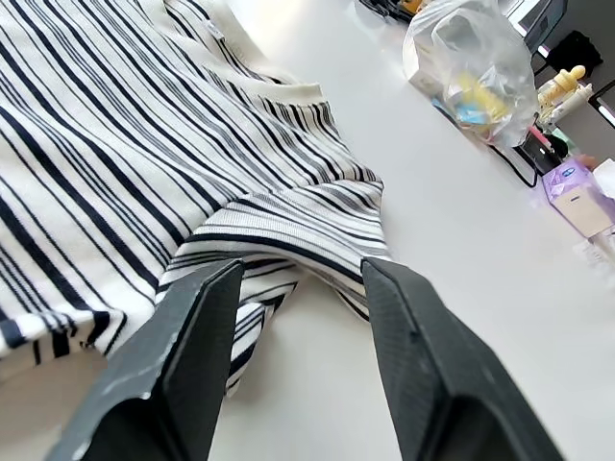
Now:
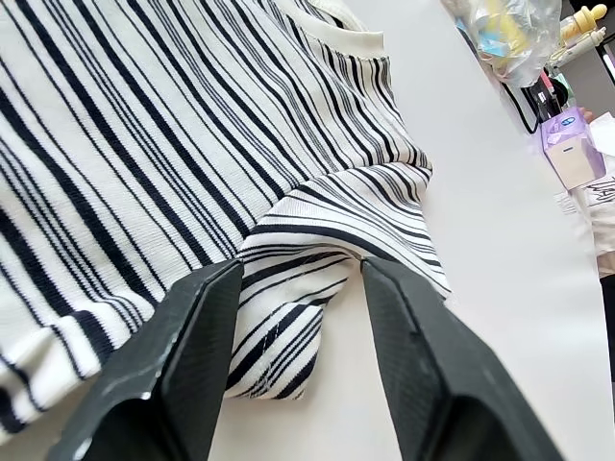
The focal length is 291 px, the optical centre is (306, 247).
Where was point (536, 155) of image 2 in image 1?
[542, 207]
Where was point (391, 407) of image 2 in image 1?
on the gripper
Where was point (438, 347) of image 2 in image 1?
on the gripper
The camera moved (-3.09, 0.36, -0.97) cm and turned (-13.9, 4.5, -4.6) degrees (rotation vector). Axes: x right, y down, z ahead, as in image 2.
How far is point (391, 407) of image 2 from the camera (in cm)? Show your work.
Match in image 1: it moves with the camera, so can't triangulate
Depth by eye: about 7.4 cm
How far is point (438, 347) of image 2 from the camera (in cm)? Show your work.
Match in image 1: it moves with the camera, so can't triangulate
Depth by eye: about 5.7 cm
